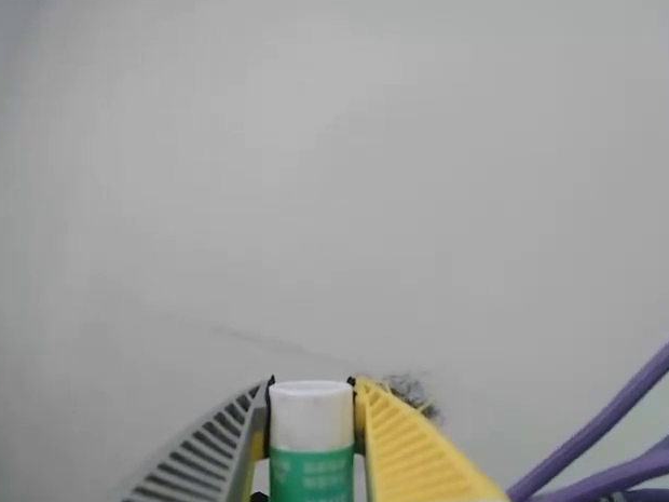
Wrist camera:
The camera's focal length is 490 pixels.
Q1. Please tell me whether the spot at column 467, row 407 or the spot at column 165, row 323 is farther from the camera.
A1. The spot at column 165, row 323

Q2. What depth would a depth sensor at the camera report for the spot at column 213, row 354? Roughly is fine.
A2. 92 centimetres

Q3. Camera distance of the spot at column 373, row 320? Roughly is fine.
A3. 75 centimetres

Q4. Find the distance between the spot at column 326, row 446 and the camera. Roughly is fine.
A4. 11 centimetres

